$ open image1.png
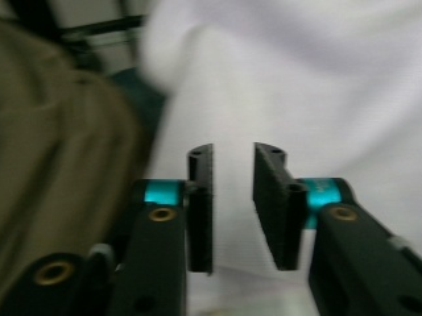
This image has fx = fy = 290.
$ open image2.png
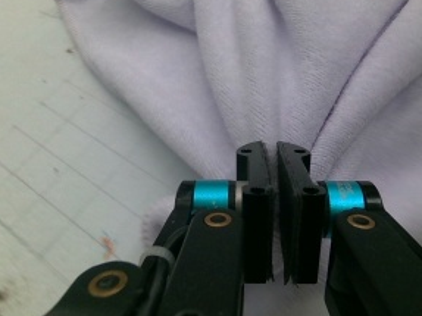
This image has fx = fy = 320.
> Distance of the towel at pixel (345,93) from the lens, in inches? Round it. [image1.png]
Approximately 8 in.
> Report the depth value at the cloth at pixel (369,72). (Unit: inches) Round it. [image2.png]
Its depth is about 5 in.
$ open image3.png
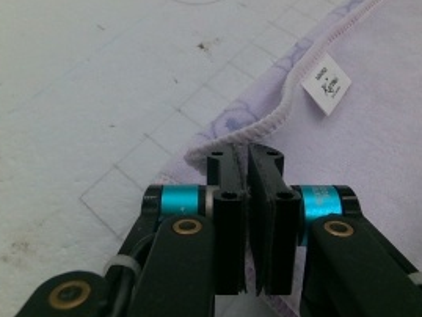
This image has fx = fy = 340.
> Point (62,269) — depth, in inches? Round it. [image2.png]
6 in or so.
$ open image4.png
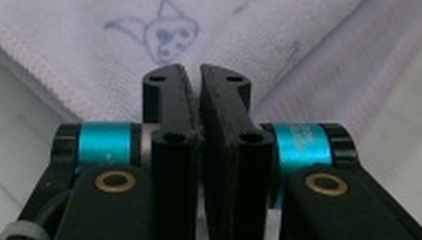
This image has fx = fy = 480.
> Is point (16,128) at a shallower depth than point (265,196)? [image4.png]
No
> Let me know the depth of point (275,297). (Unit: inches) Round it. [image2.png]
5 in or so.
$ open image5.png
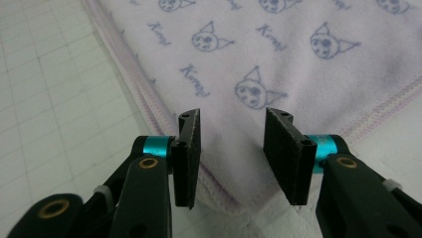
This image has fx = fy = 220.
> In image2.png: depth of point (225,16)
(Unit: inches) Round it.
It's 7 in away.
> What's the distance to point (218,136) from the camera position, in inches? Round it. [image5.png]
Maybe 5 in.
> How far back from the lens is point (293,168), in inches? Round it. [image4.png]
3 in or so.
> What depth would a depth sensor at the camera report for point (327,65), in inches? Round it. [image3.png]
7 in.
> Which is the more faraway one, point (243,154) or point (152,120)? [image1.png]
That's point (152,120).
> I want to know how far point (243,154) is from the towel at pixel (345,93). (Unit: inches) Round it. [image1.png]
Approximately 3 in.
